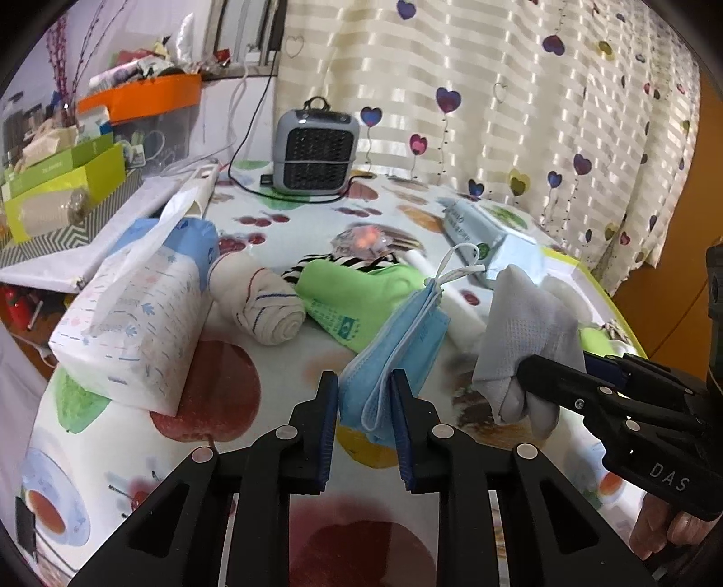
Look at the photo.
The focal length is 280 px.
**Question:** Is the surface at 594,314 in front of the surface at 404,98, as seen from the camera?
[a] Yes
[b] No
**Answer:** a

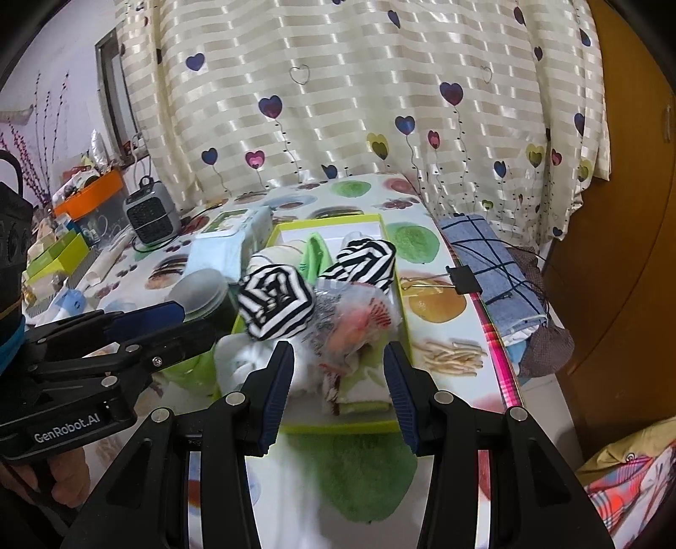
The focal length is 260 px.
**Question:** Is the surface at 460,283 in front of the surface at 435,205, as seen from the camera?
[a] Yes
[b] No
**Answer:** a

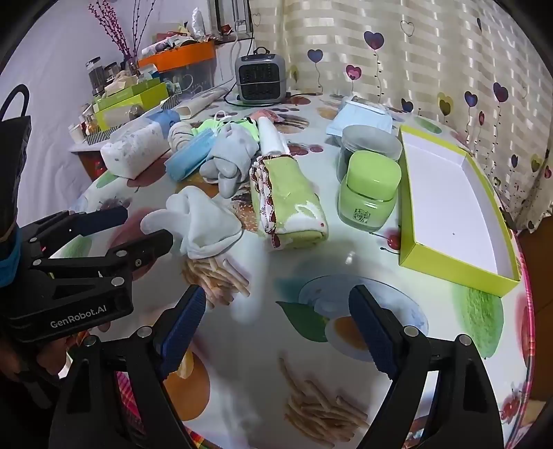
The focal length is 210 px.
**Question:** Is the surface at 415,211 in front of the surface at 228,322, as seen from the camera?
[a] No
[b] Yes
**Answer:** a

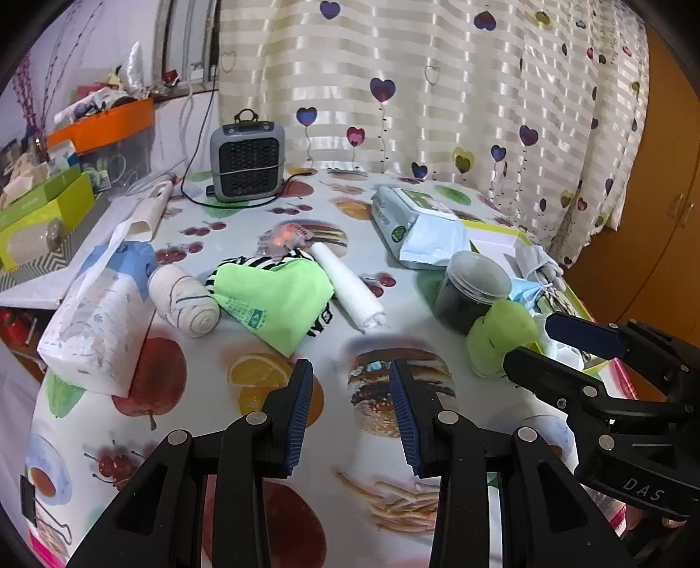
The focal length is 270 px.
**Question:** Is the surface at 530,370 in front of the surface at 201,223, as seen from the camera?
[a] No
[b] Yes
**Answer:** b

